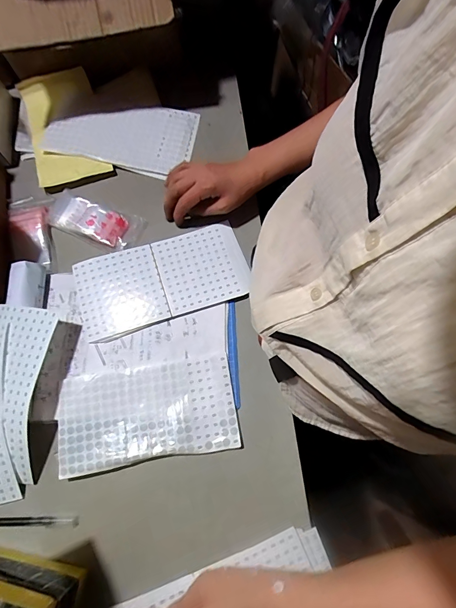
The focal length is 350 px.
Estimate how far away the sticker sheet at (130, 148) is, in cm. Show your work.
Edge pixels: (49, 124), (190, 158)
Physical size ≈ 26.0 cm
Apparent size = √((190 - 49)² + (158 - 124)²) = 145 px
Distance = focal length × physical size / apparent size = 350 × 26.0 / 145 = 62.8 cm
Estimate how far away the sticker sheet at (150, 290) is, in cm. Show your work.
Edge pixels: (78, 306), (244, 257)
Physical size ≈ 26.3 cm
Apparent size = √((244 - 78)² + (306 - 257)²) = 173 px
Distance = focal length × physical size / apparent size = 350 × 26.3 / 173 = 53.2 cm
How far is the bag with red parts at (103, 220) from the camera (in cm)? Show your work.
Edge pixels: (49, 206), (139, 239)
Physical size ≈ 15.4 cm
Apparent size = √((139 - 49)² + (239 - 206)²) = 96 px
Distance = focal length × physical size / apparent size = 350 × 15.4 / 96 = 56.1 cm
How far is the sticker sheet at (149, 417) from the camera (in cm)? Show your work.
Edge pixels: (57, 431), (233, 398)
Physical size ≈ 24.1 cm
Apparent size = √((233 - 57)² + (431 - 398)²) = 179 px
Distance = focal length × physical size / apparent size = 350 × 24.1 / 179 = 47.1 cm
